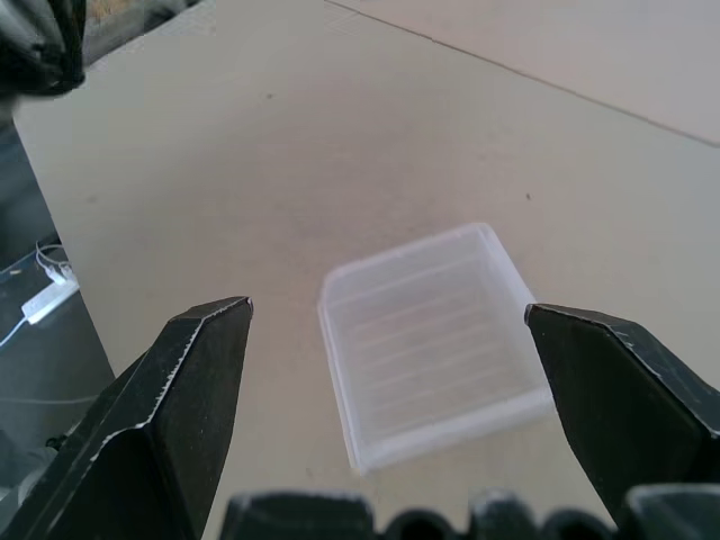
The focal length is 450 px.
<question>I need to know if pixel <210, 399> is closer than 3 cm to the camera. (Y/N)</question>
<answer>N.</answer>
<question>From this vantage point, how far off is pixel <599, 446>, in centimeters? Roughly is fine.</question>
<answer>8 cm.</answer>
<question>What depth would a depth sensor at the camera report for pixel <412, 17>, in centimeters? Roughly is fine.</question>
<answer>45 cm.</answer>
<question>Can you measure pixel <640, 469> to pixel <485, 169>, in centimeters? Roughly is fine.</question>
<answer>26 cm.</answer>
<question>Not the pixel distance, the real one: how far is pixel <599, 446> from pixel <203, 515>, in centimeters? Roughly is fine.</question>
<answer>7 cm.</answer>
<question>Give me the depth of pixel <480, 291>. [centimeters] Roughly is fine.</question>
<answer>25 cm.</answer>
<question>What's the camera-distance offset of pixel <485, 169> beyond pixel <203, 515>, in centimeters? Roughly is fine.</question>
<answer>23 cm.</answer>
